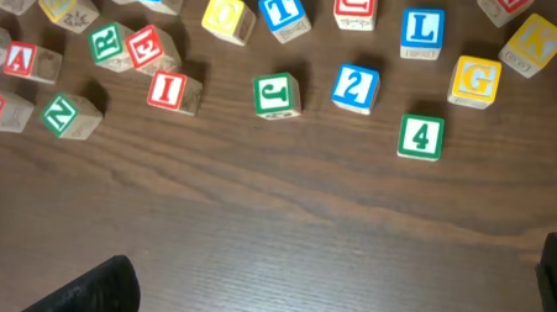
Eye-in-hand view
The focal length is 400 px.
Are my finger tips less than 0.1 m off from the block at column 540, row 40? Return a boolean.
false
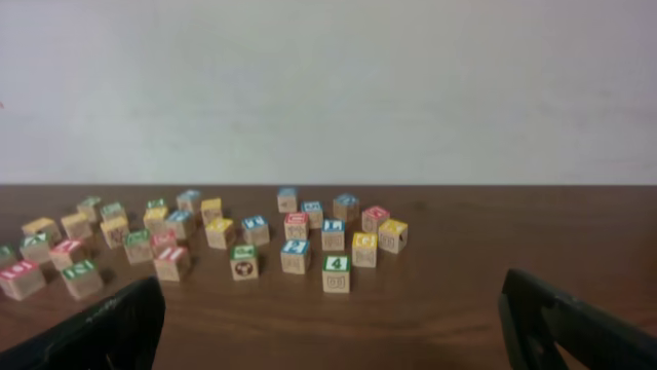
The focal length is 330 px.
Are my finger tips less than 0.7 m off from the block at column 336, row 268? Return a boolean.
true
